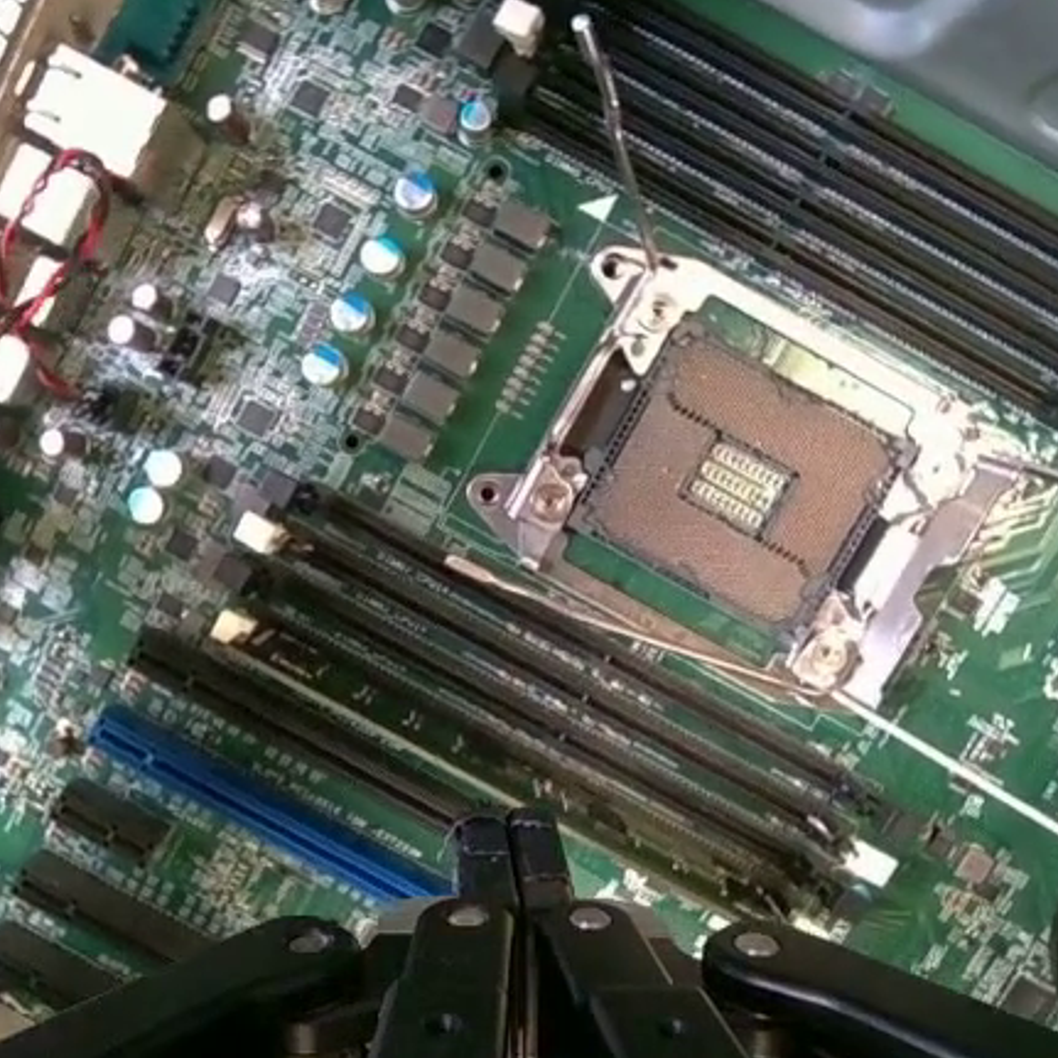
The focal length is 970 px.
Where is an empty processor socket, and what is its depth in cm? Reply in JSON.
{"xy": [732, 482], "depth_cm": 21.2}
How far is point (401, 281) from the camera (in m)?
0.211
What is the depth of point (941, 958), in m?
0.221
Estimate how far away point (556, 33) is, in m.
0.196
